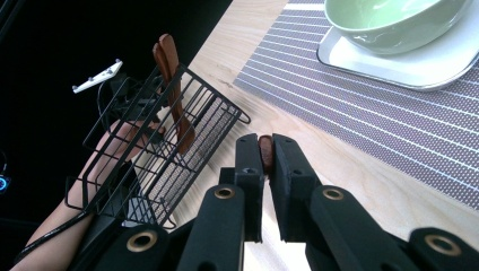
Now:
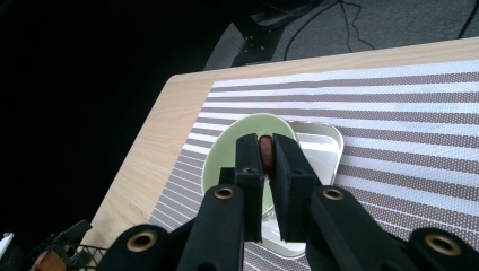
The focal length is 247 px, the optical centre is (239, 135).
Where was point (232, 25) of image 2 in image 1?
out of view
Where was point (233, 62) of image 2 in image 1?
out of view
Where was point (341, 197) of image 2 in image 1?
on the gripper
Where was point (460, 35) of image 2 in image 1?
out of view
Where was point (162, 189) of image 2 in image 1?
[254, 49]
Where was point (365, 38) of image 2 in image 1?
out of view
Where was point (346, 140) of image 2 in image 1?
out of view
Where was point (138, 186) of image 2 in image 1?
[227, 49]
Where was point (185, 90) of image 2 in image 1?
out of view
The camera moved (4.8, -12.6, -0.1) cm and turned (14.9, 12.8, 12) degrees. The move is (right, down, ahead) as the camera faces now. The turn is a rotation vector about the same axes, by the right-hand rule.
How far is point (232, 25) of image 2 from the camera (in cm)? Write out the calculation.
Match in image 1: out of view, so can't triangulate
Depth ≈ 175.8 cm
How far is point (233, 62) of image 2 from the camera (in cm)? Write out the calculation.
Match in image 1: out of view, so can't triangulate
Depth ≈ 165.2 cm
